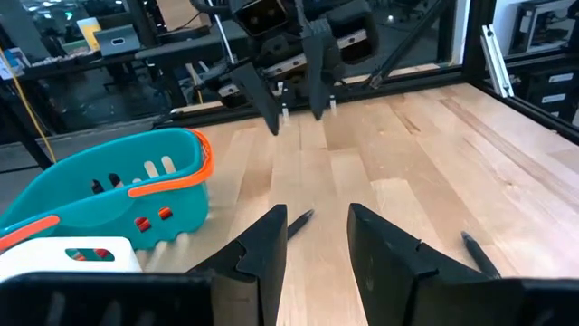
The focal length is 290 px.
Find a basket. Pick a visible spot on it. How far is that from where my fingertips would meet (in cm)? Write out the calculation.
Where the fingertips would meet: pixel (319, 217), depth: about 11.0 cm
Basket: pixel (159, 211), depth: about 33.4 cm
Ahead = object depth - fingertip depth = 33.4 - 11.0 = 22.4 cm
Right of the fingertips: about -16.2 cm
Down from the fingertips: about 3.3 cm
Distance = sqrt(ahead^2 + right^2 + down^2) = sqrt(22.4^2 + (-16.2)^2 + 3.3^2) = 27.8 cm
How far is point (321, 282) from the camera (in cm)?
28.5
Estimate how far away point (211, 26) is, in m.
1.07
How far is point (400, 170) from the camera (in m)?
0.41
